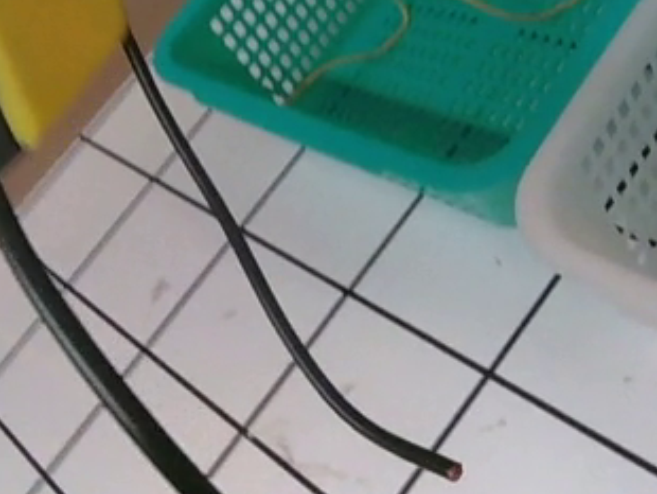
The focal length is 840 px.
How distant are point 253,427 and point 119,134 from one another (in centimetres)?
29.6

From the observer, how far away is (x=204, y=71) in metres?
0.522

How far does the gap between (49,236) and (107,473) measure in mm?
213

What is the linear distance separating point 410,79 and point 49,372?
0.310 metres

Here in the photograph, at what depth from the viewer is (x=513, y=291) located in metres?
0.449

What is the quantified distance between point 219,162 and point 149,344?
5.59 inches

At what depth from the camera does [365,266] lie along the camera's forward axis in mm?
496

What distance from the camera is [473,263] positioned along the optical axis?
468 mm

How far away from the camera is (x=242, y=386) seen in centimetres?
48.8

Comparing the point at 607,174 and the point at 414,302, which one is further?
the point at 414,302

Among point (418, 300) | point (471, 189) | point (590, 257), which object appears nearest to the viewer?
point (590, 257)

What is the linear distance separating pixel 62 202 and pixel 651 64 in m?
0.440

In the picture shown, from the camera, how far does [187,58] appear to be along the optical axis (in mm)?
512

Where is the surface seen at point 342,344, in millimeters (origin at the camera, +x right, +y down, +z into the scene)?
(7, 55, 475)

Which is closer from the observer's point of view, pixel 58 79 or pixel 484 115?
pixel 58 79

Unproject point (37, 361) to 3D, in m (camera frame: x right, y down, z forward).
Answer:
(-0.202, 0.080, 0.566)

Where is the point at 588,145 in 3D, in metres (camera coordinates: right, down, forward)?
(0.109, -0.043, 0.361)

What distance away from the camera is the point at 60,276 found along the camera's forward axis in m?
0.602

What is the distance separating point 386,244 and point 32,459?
26.6 cm

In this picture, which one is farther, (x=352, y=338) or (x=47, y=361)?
(x=47, y=361)

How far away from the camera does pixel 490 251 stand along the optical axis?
1.533 ft

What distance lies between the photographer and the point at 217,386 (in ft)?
1.625

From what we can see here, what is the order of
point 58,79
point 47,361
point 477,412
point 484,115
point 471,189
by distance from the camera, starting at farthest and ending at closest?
point 47,361 → point 484,115 → point 477,412 → point 471,189 → point 58,79
